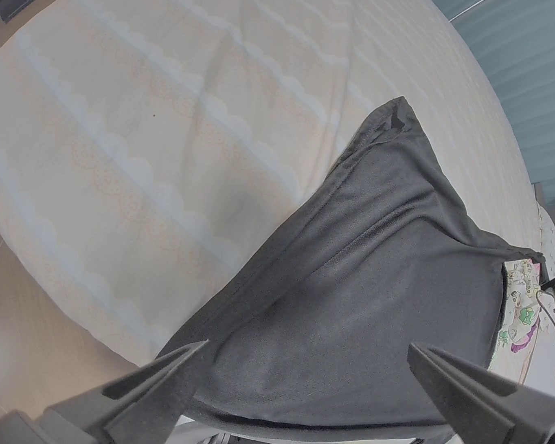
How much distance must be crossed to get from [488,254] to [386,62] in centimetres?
38.7

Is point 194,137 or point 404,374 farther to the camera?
point 404,374

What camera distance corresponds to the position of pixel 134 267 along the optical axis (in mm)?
126

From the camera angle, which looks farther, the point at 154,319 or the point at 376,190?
the point at 376,190

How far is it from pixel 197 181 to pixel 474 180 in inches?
18.68

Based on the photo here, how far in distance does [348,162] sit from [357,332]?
6.25 inches

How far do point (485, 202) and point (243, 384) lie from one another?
537mm

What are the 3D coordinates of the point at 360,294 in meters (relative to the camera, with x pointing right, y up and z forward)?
(0.075, -0.065, 0.175)

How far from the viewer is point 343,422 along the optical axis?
15.4 centimetres

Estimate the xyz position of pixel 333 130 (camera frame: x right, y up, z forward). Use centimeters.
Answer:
(5.1, 8.8, 19.1)

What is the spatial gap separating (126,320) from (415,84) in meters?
0.46

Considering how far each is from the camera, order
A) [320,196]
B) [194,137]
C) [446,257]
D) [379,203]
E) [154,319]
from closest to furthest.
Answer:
1. [154,319]
2. [194,137]
3. [320,196]
4. [379,203]
5. [446,257]

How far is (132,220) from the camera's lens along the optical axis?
129 mm

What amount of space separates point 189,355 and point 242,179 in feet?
0.39

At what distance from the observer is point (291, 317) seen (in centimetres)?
15.1

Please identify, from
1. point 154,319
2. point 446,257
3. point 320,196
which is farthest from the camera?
point 446,257

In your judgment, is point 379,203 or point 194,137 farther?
point 379,203

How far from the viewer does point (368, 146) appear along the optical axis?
0.20 metres

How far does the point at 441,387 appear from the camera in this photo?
0.05 meters

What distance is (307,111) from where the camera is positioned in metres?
0.19

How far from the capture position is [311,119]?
186mm

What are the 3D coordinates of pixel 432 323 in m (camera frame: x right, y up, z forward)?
(0.200, -0.130, 0.210)

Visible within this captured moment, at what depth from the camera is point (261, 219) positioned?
0.521ft
